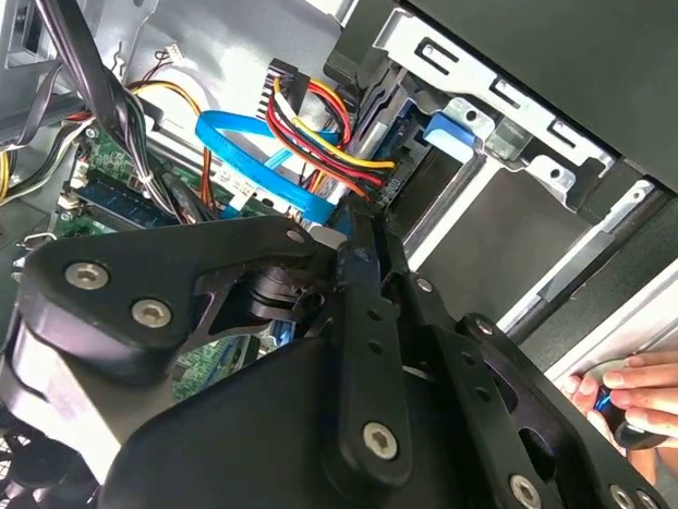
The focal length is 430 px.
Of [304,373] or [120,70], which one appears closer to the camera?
[304,373]

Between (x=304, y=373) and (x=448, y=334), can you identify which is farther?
(x=448, y=334)

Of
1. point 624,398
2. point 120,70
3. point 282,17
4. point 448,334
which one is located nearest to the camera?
point 448,334

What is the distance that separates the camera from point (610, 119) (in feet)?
0.400

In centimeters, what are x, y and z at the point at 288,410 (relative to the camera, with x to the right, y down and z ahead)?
(-0.8, 2.5, 6.9)

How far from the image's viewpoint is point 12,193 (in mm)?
299

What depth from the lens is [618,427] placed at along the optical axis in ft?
1.186

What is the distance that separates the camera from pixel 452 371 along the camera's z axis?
86 mm

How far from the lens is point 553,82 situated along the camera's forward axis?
118 mm

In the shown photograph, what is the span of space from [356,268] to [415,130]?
2.31 inches

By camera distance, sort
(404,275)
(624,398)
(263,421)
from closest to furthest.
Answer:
(263,421), (404,275), (624,398)

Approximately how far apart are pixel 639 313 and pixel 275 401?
0.398m

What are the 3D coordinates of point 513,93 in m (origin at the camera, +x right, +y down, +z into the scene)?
(0.050, -0.046, 0.123)

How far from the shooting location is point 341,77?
0.404ft

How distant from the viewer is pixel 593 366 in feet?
1.292

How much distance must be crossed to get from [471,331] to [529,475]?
0.155 ft

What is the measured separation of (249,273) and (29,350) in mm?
49

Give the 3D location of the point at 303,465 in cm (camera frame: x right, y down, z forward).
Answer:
(-0.5, 3.0, 6.1)

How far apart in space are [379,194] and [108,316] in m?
0.108

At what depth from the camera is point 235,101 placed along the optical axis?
28.9 cm

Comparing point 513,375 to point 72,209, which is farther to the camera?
point 72,209

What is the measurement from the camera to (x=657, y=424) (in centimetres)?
33.8

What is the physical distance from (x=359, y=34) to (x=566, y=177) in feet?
0.273
